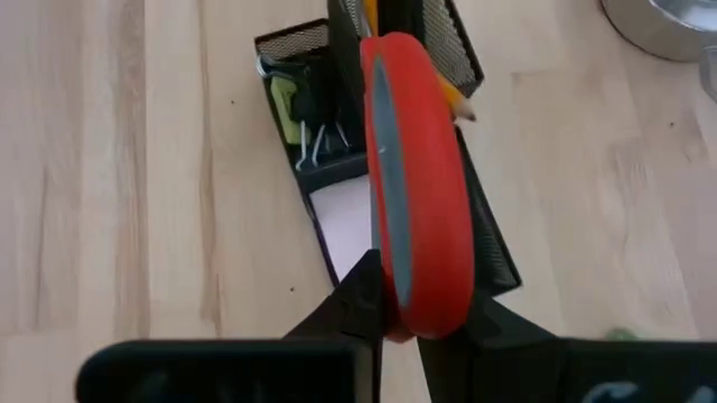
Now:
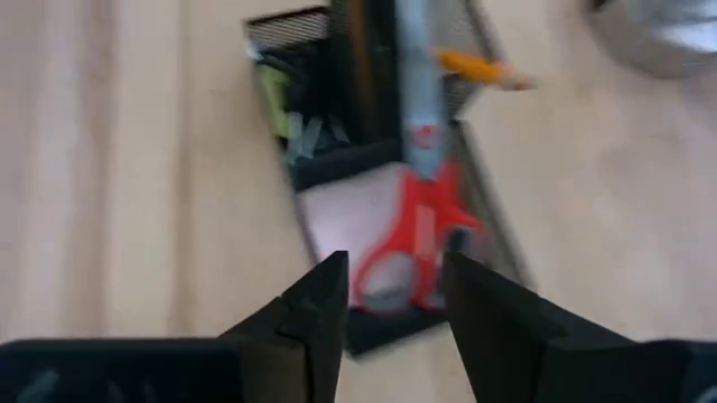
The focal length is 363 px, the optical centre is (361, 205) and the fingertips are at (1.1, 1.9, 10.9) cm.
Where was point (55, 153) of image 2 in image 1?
[99, 167]
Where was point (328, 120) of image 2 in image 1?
[335, 127]
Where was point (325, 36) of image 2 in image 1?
[327, 43]
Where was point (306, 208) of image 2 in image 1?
[316, 208]
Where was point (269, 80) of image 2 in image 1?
[278, 91]
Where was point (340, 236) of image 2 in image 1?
[348, 231]
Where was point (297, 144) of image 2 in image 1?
[304, 153]
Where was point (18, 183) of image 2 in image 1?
[72, 194]
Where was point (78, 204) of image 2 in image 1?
[121, 211]
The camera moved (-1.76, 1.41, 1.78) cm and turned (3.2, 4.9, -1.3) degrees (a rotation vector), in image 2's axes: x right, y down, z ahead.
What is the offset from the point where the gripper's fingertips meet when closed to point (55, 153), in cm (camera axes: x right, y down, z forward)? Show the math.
Match in image 1: (99, 167)
Lens distortion: small
Corrected for the turn = (99, 167) rotated by (-3.2, -4.9, 1.3) degrees = (51, 179)
Parallax in y = 179 − 153 = 26 px
Pixels from centre = 179 − 205 = -26 px
Depth = (focal length × move down − pixels from centre × move ahead) ÷ parallax = (363 × 1.41 − (-26) × 1.78) ÷ 26 = (511.83 − (-46.28)) ÷ 26 = 558.11 ÷ 26 = 21.5 cm
Right of the camera ≈ -18.4 cm
Down from the camera ≈ -3.1 cm
Offset = (right, down, depth) − fingertips = (-18.4, -3.1, 21.5) − (1.1, 1.9, 10.9) = (-19.5, -5.0, 10.6) cm
Between the fingers? no
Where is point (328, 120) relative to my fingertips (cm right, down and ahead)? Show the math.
Match in image 1: (335, 127)
Lens distortion: small
Corrected for the turn = (335, 127) rotated by (-3.2, -4.9, 1.3) degrees = (306, 146)
Parallax in y = 146 − 120 = 26 px
Pixels from centre = 146 − 205 = -59 px
Depth = (focal length × move down − pixels from centre × move ahead) ÷ parallax = (363 × 1.41 − (-59) × 1.78) ÷ 26 = (511.83 − (-105.02)) ÷ 26 = 616.85 ÷ 26 = 23.7 cm
Right of the camera = (x − centre x) × depth ÷ focal length = (328 − 361) × 23.7 ÷ 363 = -2.2 cm
Down from the camera = (y − centre y) × depth ÷ focal length = (120 − 205) × 23.7 ÷ 363 = -5.5 cm
Offset = (right, down, depth) − fingertips = (-2.2, -5.5, 23.7) − (1.1, 1.9, 10.9) = (-3.3, -7.4, 12.8) cm
Between the fingers? no
